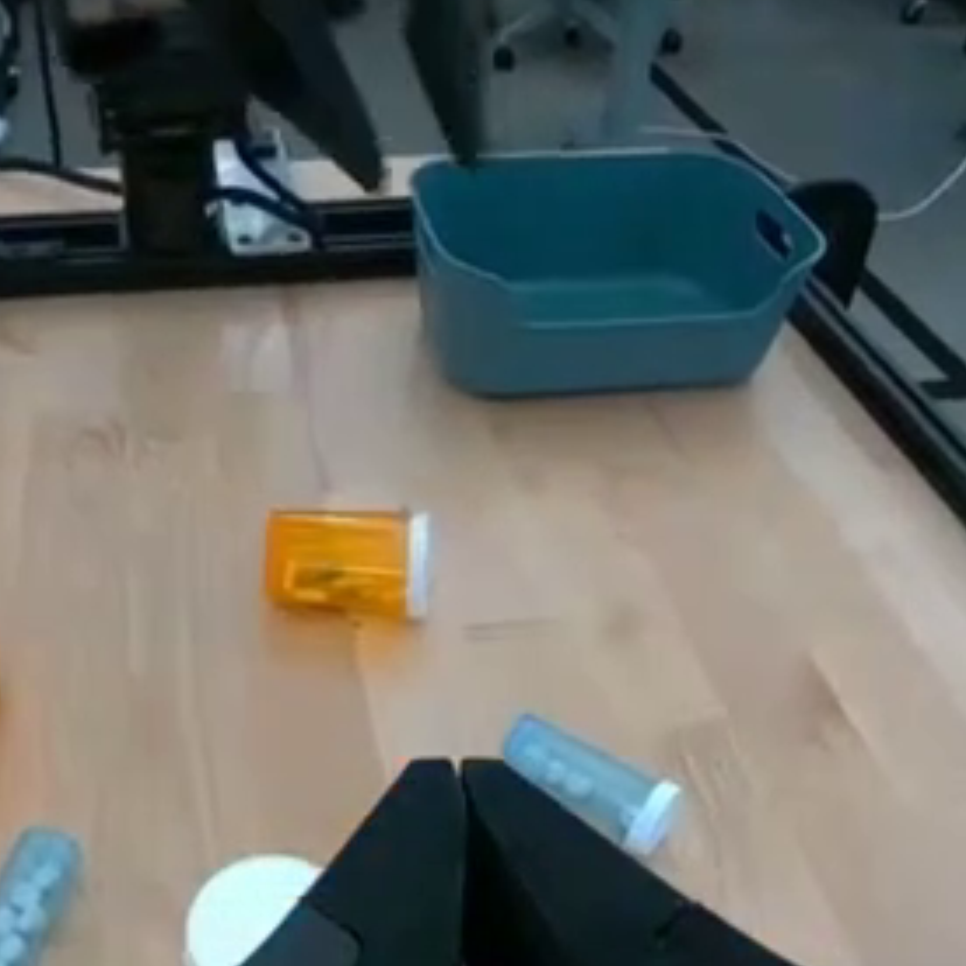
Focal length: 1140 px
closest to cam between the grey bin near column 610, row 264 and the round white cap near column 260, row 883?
the round white cap

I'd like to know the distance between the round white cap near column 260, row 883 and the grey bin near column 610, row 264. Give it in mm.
504 mm

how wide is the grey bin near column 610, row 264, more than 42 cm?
no

